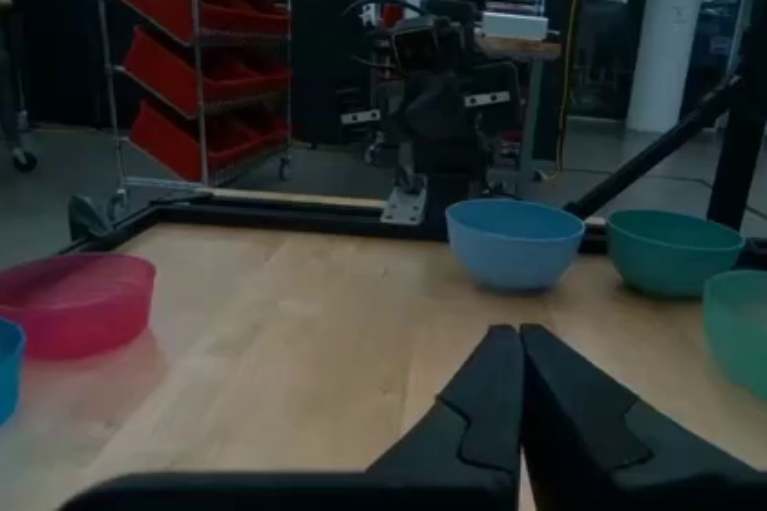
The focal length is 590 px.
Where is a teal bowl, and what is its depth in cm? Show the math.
Location: (672, 247)
Endpoints: (608, 247), (735, 261)
Size in the image = √((735 − 608)² + (261 − 247)²) = 128 px
Actual size ≈ 13.1 cm
Depth = focal length × actual size ÷ size in the image = 590 × 13.1 ÷ 128 = 60.4 cm
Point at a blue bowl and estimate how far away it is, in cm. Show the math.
Location: (510, 260)
Endpoints: (451, 245), (577, 245)
Size in the image = 577 − 451 = 126 px
Actual size ≈ 13.0 cm
Depth = focal length × actual size ÷ size in the image = 590 × 13.0 ÷ 126 = 60.9 cm
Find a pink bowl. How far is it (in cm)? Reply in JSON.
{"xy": [63, 281], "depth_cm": 49.7}
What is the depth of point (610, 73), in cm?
555.0
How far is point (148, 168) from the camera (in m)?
3.156
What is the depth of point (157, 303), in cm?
54.3
